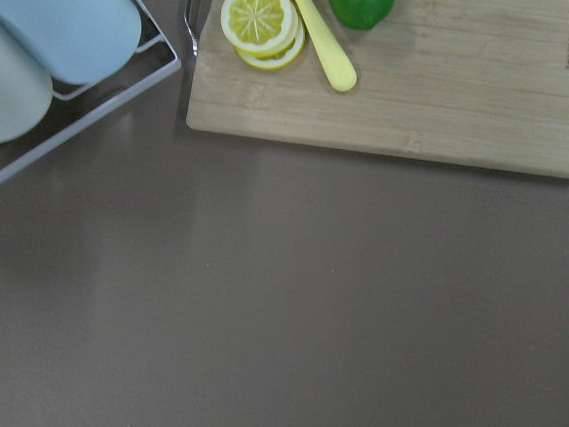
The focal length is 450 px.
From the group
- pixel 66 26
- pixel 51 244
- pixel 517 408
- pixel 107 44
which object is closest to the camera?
pixel 66 26

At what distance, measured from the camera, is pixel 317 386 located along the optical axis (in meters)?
0.364

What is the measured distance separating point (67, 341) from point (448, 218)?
329 mm

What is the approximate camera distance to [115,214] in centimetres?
38.3

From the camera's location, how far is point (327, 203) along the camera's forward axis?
377 mm

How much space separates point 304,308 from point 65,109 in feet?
0.865

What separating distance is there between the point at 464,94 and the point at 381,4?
0.100 metres

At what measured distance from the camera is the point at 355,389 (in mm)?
362

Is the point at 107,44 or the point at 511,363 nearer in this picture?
the point at 107,44

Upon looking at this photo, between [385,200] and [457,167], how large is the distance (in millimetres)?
67

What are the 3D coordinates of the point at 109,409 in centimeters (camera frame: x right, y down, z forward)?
(-14.1, 15.8, 36.9)

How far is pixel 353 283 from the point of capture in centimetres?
37.0

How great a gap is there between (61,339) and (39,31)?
24.0cm

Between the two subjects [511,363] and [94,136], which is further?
[94,136]

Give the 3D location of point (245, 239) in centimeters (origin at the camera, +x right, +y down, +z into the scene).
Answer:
(-3.3, 2.1, 37.7)

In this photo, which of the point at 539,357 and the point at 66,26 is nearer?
the point at 66,26

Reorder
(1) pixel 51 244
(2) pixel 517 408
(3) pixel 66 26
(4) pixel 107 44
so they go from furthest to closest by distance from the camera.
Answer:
(1) pixel 51 244 → (2) pixel 517 408 → (4) pixel 107 44 → (3) pixel 66 26

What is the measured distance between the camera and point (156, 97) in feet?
1.286

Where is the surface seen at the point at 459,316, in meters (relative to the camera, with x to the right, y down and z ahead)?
(0.141, 0.083, 0.364)

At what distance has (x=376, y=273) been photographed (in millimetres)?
370

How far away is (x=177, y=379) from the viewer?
369mm

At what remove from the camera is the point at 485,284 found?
365mm

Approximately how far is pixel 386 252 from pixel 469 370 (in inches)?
4.48
